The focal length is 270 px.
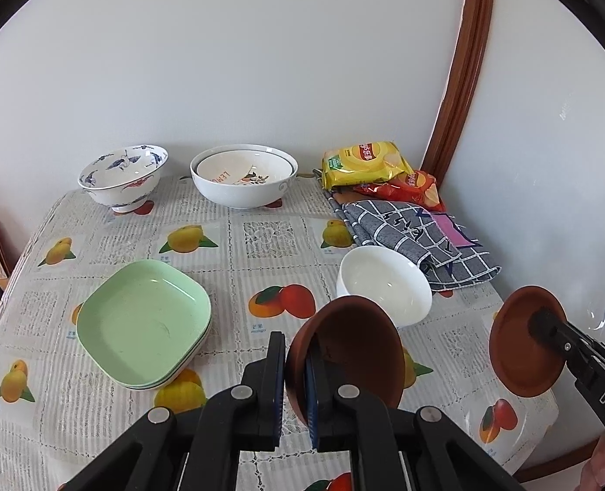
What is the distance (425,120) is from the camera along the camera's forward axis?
0.628 metres

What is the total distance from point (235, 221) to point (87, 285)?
0.851ft

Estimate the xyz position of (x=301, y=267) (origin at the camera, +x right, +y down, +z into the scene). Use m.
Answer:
(-0.001, 0.031, 0.382)

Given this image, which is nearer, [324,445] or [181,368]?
[324,445]

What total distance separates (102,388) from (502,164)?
837mm

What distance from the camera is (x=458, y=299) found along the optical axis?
38.4 cm

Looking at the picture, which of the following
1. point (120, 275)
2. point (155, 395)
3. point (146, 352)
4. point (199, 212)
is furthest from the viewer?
point (199, 212)

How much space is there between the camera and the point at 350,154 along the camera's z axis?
0.540 metres

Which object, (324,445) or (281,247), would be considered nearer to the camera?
(324,445)

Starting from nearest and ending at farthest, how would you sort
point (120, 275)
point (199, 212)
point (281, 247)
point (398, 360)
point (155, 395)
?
point (398, 360) < point (155, 395) < point (120, 275) < point (281, 247) < point (199, 212)

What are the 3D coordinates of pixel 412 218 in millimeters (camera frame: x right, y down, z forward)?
(200, -53, 458)

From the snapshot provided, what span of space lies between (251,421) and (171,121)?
22.79 inches

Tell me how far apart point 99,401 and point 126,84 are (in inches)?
21.92

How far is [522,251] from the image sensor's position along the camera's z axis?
0.463 metres

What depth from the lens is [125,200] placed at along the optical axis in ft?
1.241

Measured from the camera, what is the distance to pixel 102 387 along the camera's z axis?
19.5 centimetres

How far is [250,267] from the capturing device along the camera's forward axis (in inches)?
14.33

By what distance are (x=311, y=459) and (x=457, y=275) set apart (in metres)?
0.365

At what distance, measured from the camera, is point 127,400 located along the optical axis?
19.4 centimetres

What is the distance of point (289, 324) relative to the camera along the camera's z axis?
0.307 m

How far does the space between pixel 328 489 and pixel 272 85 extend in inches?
25.75

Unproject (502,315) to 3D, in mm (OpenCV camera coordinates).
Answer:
(124, 39, 127)
